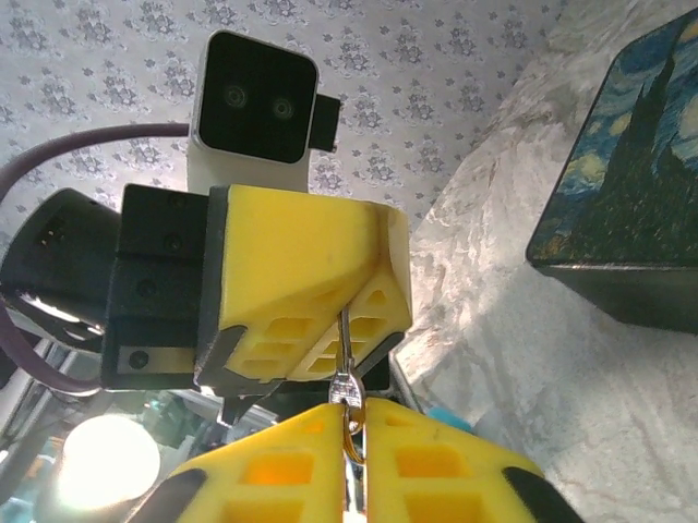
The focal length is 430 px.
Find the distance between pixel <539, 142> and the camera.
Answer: About 0.498 m.
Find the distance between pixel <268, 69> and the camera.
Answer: About 0.158 m.
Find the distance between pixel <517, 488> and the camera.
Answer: About 0.058 m.
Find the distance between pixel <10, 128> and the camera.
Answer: About 0.607 m.
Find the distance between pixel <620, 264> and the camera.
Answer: About 0.207 m.
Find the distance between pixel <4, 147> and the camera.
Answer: About 0.614 m.
